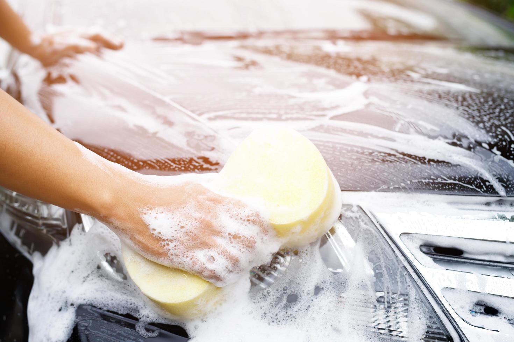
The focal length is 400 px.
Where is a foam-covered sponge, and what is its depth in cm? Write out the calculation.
Location: (282, 197)
Endpoints: (150, 299), (320, 154)
Size in pixels = sqrt((320 - 150)^2 + (299 - 154)^2) = 223 px
True size: about 20.0 cm
Depth = focal length * true size / size in pixels = 400 * 20.0 / 223 = 35.9 cm
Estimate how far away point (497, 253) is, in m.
0.372
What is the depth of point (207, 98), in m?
0.500
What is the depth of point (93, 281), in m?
0.405
